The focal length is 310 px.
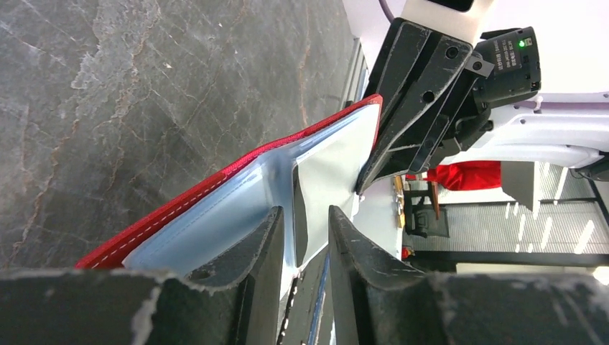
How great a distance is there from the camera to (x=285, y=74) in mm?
338

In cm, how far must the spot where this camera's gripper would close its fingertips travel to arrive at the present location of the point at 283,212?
1.3

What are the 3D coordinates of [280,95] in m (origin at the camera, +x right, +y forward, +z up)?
(-0.030, 0.322, 0.081)

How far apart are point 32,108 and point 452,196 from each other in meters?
4.800

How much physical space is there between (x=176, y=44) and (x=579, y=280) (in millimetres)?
223

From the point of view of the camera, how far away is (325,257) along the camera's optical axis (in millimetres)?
395

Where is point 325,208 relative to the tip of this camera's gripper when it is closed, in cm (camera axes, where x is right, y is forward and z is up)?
(1.1, 3.1, -0.1)

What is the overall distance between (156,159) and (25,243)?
72 mm

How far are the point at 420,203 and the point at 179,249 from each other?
13.467 ft

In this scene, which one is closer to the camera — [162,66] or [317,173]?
[317,173]

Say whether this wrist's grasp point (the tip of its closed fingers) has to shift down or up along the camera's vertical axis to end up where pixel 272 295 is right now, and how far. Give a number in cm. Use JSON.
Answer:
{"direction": "down", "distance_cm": 1.8}

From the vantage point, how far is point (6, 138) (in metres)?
0.118

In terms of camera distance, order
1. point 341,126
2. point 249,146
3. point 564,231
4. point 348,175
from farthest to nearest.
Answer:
1. point 564,231
2. point 249,146
3. point 348,175
4. point 341,126

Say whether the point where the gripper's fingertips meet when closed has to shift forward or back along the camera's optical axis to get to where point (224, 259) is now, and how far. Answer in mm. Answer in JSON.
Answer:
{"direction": "back", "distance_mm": 65}

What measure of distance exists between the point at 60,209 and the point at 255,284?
117 mm

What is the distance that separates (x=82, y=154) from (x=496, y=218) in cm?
486.1

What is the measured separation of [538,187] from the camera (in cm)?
96.7

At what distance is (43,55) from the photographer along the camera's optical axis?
131mm

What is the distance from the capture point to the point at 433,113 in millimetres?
232

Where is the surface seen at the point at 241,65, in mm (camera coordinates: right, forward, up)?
(-58, 263, 92)

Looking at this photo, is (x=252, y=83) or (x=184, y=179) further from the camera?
(x=252, y=83)

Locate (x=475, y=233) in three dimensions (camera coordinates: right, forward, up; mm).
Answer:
(2229, 4137, -801)

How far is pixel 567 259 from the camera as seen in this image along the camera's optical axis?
3773 millimetres

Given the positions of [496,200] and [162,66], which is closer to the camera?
[162,66]

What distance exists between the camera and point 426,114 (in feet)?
0.770

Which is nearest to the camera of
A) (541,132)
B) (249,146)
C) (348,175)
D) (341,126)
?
(341,126)

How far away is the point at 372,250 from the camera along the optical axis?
0.090 meters
